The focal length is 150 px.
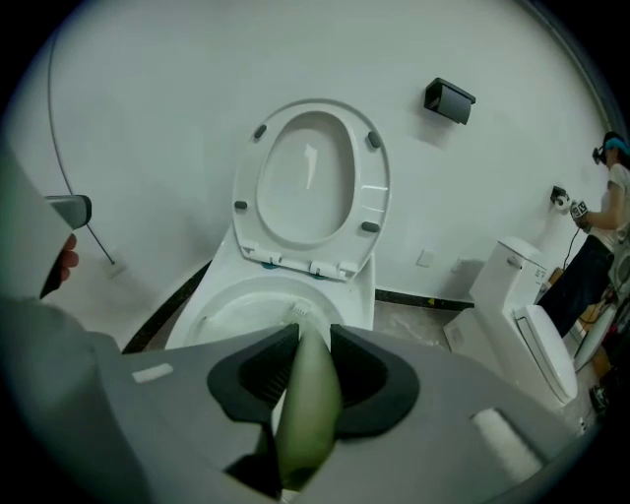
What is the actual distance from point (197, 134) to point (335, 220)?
0.842 m

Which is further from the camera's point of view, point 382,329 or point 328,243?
point 382,329

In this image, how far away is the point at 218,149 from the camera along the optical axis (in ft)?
1.896

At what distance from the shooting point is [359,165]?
0.268 meters

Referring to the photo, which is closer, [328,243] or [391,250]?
[328,243]

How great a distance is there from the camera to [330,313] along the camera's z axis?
331 millimetres

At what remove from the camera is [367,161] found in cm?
26.4

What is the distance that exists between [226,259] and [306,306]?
0.814 ft

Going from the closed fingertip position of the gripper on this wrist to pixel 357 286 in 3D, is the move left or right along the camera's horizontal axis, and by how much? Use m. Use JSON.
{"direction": "right", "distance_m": 0.108}

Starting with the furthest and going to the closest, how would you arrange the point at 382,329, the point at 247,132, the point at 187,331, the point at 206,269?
the point at 206,269 > the point at 382,329 > the point at 247,132 > the point at 187,331

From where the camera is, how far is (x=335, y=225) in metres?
0.325

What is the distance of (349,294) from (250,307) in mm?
257

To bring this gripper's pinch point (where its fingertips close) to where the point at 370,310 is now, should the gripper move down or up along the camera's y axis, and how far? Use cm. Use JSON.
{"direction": "down", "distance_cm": 6.7}

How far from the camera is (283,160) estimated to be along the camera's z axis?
1.020ft

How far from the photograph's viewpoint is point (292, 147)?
30.0 centimetres

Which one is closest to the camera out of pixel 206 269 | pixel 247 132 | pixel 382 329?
pixel 247 132

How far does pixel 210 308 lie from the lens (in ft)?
0.947

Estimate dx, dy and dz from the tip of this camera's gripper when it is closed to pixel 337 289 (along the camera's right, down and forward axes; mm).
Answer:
(59, 36, 236)

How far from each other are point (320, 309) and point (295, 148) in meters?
0.394

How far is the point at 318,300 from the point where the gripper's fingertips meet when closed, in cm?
25.8

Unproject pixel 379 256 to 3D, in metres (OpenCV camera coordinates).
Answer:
(0.317, 0.021, 0.701)

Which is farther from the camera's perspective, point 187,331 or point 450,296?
point 450,296

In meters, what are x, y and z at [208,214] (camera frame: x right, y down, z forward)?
(-0.637, -0.227, 0.760)

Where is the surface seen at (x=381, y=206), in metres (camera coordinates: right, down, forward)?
(0.135, -0.094, 0.282)

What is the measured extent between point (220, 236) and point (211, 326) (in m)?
0.699

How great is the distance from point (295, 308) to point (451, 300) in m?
1.020

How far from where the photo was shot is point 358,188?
280mm
